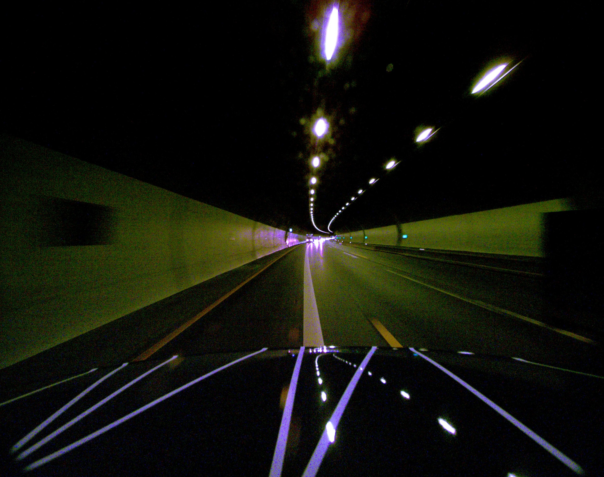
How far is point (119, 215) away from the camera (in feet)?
15.0

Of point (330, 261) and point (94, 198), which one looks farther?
point (330, 261)

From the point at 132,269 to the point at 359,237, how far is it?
5305cm

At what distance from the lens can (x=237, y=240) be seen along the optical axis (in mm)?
12776

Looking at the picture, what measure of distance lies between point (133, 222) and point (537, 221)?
714 inches

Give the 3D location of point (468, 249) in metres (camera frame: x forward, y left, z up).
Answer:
(3.90, -3.04, -0.15)

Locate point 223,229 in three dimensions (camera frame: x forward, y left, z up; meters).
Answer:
(10.38, 3.91, 0.57)

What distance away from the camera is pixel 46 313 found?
3.24 m

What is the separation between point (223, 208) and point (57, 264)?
21.8 feet

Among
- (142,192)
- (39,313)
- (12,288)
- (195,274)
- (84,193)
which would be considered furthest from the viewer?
(195,274)

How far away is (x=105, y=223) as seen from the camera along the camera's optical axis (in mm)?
4312

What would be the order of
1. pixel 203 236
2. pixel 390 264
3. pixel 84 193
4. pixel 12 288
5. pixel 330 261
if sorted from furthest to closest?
pixel 330 261
pixel 390 264
pixel 203 236
pixel 84 193
pixel 12 288

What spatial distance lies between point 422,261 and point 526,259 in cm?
1000

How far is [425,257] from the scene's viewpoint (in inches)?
516

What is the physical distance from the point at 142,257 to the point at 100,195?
178 cm

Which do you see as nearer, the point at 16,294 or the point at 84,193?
the point at 16,294

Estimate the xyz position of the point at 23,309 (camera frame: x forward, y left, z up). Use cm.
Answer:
(301, 396, -97)

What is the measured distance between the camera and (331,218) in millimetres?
72915

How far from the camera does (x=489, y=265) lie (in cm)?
349

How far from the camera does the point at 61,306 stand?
3.46 m

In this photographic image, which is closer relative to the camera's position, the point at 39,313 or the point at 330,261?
the point at 39,313

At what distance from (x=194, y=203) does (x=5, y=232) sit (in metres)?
4.64

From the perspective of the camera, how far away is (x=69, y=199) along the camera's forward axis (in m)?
3.59
